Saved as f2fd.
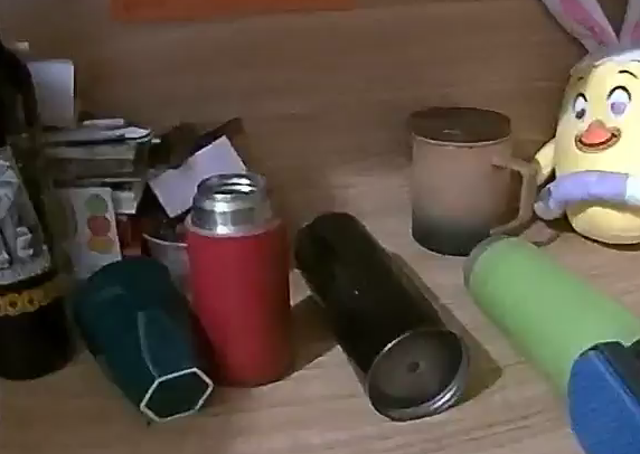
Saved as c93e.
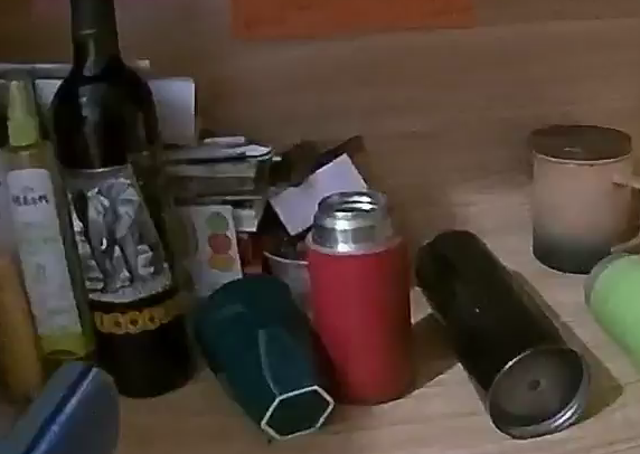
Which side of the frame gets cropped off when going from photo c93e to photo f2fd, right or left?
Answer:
left
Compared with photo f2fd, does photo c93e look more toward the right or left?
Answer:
left
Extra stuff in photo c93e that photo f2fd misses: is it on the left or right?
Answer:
left
